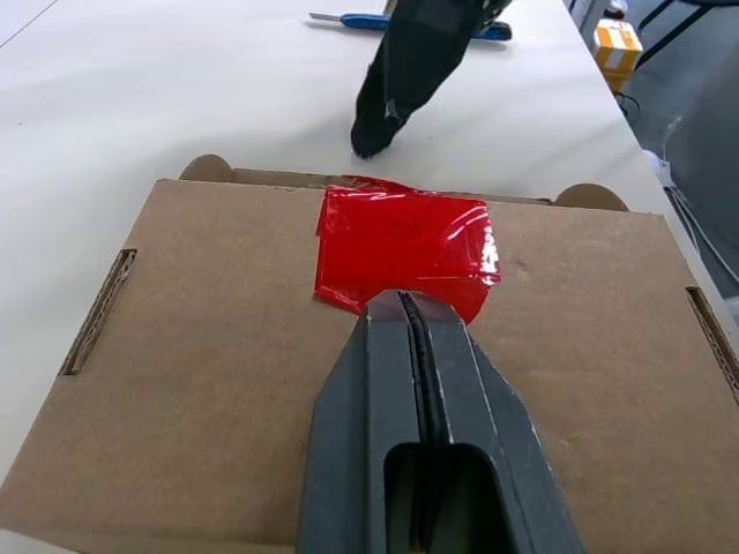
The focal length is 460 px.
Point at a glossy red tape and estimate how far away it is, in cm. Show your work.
Location: (403, 246)
Opposite edges: (318, 242), (498, 257)
Size in the image = √((498 − 318)² + (257 − 242)²) = 181 px
Physical size ≈ 4.7 cm
Distance from the camera = focal length × physical size ÷ size in the image = 460 × 4.7 ÷ 181 = 11.9 cm
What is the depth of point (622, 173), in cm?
29.4
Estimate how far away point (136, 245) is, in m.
0.123
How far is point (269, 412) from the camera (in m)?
0.094
